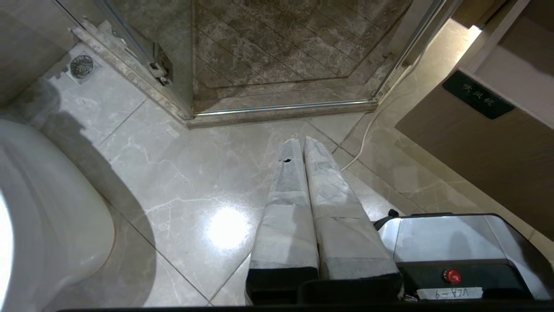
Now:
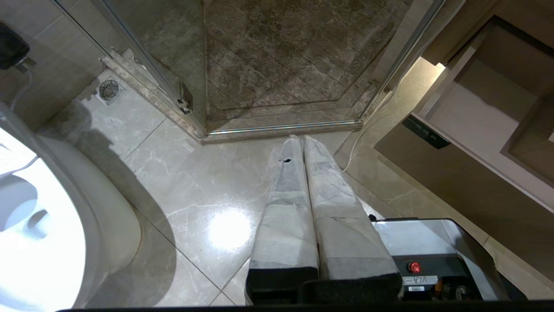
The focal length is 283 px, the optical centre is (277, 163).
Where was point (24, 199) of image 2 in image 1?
out of view
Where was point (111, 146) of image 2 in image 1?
[82, 131]
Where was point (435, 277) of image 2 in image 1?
[479, 289]
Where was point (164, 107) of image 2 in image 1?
[144, 85]
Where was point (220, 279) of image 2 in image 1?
[208, 287]
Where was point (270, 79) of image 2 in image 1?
[268, 54]
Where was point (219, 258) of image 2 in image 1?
[207, 263]
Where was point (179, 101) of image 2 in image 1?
[152, 66]
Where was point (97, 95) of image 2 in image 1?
[67, 72]
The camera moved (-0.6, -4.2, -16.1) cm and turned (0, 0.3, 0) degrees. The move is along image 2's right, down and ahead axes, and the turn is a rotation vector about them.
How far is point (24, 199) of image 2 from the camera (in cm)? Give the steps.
In image 1: out of view, so can't triangulate
Depth by eye ≈ 77.1 cm
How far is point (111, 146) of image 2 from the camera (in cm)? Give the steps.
In image 1: (82, 131)
Lens distortion: small
With the camera's turn undone = (82, 131) rotated by (0, -0.3, 0) degrees = (80, 131)
Shift in x = 80 - 111 = -31 px
Pixels from centre = 80 - 277 = -197 px
Depth = (focal length * move right - pixels from centre * move ahead) / shift = (283 * (-0.6) - (-197) * (-16.1)) / (-31) = (-169.8 - 3171.7) / (-31) = -3341.5 / (-31) = 107.8 cm
